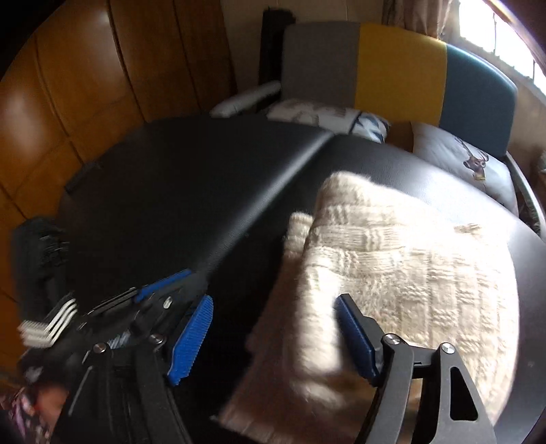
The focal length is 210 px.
| closest to lens, pixel [175, 140] or pixel [160, 346] | pixel [160, 346] |
| pixel [111, 110] depth | 25 inches |
| pixel [295, 341] depth | 4 inches |
